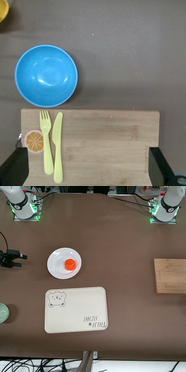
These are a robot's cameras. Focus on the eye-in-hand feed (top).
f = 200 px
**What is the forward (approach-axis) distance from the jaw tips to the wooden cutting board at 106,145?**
313 millimetres

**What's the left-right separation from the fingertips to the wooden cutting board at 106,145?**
20 millimetres to the right

